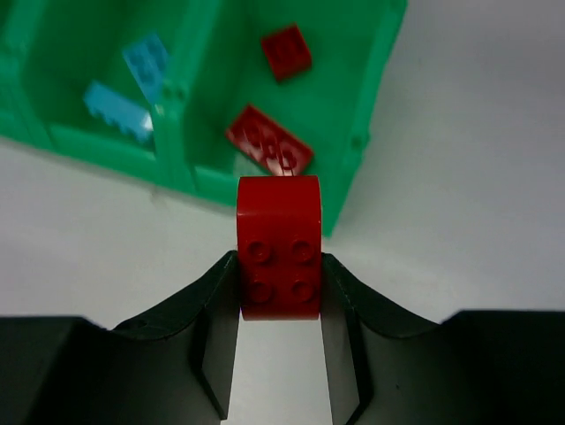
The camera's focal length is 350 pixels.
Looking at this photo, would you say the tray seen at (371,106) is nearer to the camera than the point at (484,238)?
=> Yes.
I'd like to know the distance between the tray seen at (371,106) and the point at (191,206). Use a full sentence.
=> The tray seen at (371,106) and the point at (191,206) are 16.1 centimetres apart.
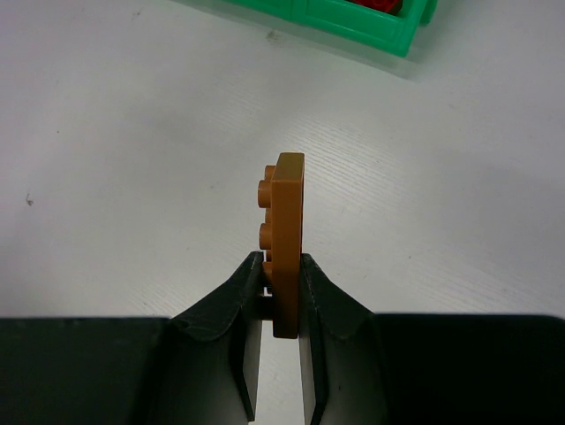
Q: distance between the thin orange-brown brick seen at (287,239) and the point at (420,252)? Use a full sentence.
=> In the real scene, the thin orange-brown brick seen at (287,239) and the point at (420,252) are separated by 21.8 centimetres, point to point.
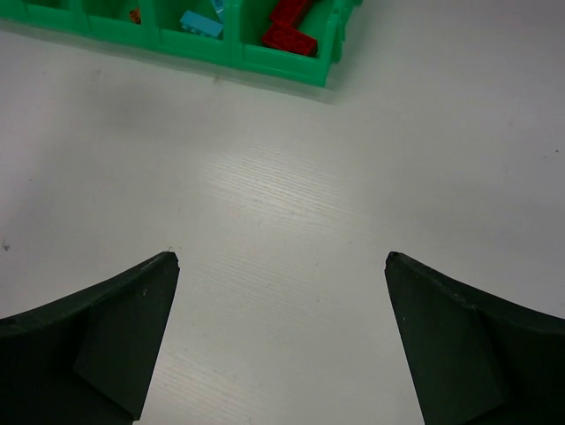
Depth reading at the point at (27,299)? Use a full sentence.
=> The camera depth at the point at (27,299) is 42.7 centimetres.
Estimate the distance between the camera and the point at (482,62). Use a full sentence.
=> The depth of the point at (482,62) is 38.7 centimetres.
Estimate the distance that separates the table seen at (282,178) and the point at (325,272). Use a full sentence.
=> The straight-line distance between the table seen at (282,178) and the point at (325,272) is 11.6 centimetres.
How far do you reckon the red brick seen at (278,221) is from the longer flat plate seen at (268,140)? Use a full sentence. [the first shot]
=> Measured in 3D, the distance from the red brick seen at (278,221) to the longer flat plate seen at (268,140) is 14.5 centimetres.
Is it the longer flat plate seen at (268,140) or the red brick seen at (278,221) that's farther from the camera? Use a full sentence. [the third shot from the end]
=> Depth comparison of the longer flat plate seen at (268,140) and the red brick seen at (278,221): the farther is the longer flat plate.
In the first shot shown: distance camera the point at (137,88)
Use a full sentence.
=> In camera coordinates, the point at (137,88) has a depth of 29.7 centimetres.
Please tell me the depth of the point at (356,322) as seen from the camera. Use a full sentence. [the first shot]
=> The range from the camera to the point at (356,322) is 7.4 centimetres.
